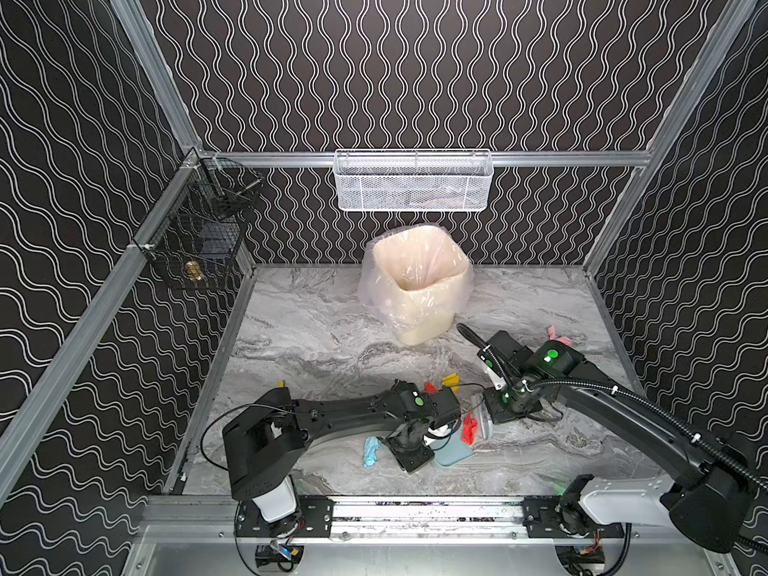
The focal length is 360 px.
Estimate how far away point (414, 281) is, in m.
1.003
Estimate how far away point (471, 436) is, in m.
0.859
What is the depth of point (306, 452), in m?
0.464
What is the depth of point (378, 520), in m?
0.772
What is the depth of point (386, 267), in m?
0.991
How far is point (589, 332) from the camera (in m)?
1.062
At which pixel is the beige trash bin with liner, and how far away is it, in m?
(416, 279), 0.998 m
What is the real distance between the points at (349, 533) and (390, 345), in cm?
46.6
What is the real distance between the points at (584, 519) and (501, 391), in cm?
27.6
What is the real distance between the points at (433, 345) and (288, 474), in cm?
63.2
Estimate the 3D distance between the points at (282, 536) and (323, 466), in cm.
17.5
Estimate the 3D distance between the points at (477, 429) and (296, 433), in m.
0.542
